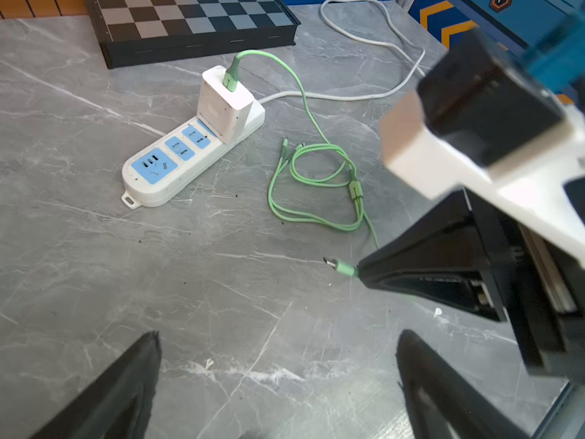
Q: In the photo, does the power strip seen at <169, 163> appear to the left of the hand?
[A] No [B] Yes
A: B
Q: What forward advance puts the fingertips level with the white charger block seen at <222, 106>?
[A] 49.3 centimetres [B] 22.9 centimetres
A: B
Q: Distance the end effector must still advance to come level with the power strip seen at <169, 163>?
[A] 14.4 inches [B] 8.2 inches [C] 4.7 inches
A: B
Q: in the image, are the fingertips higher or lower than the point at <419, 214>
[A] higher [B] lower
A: B
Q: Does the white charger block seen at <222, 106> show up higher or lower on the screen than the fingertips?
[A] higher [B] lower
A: A
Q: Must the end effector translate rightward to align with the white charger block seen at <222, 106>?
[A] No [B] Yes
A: A
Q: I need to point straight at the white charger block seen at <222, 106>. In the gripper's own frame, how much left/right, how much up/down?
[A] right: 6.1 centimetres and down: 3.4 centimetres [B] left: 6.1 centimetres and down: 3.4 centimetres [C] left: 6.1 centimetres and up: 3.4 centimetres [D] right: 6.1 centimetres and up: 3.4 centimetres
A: C
